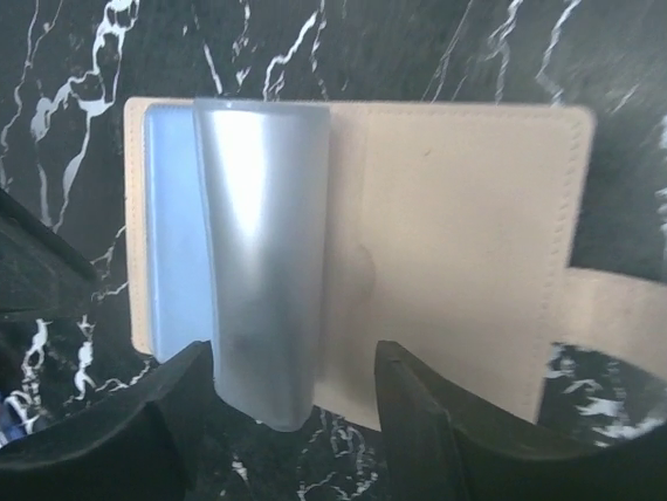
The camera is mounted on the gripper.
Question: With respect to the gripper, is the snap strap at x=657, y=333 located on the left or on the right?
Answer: Right

